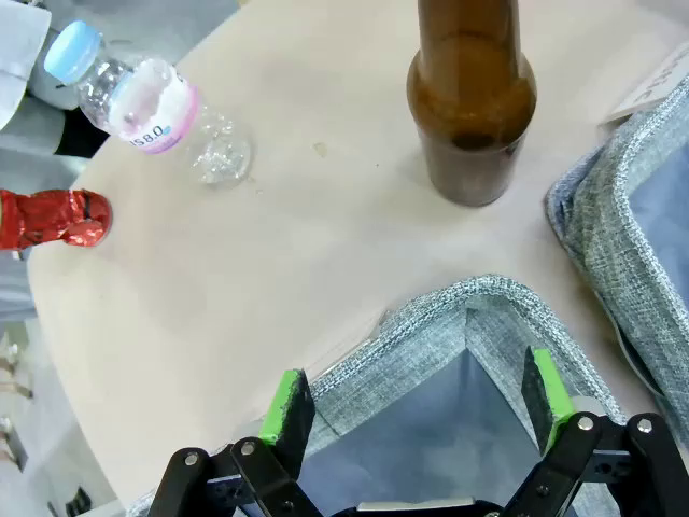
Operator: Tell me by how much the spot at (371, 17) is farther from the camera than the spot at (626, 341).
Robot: 3.7 inches
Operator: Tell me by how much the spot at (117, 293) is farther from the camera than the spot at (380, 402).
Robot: 3.4 inches
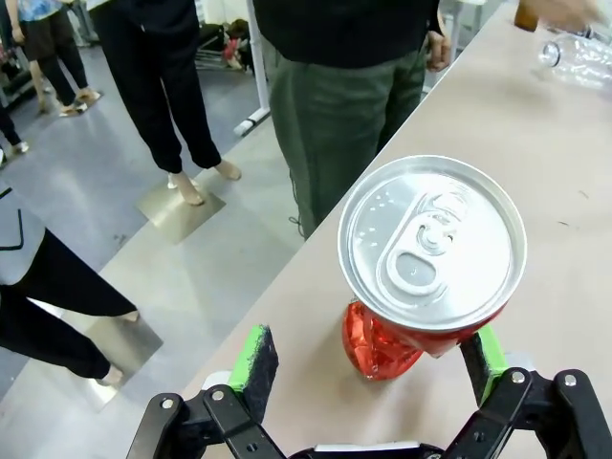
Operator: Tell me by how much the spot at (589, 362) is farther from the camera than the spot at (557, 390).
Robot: 3.5 inches
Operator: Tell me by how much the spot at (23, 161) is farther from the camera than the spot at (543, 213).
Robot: 69.5 inches
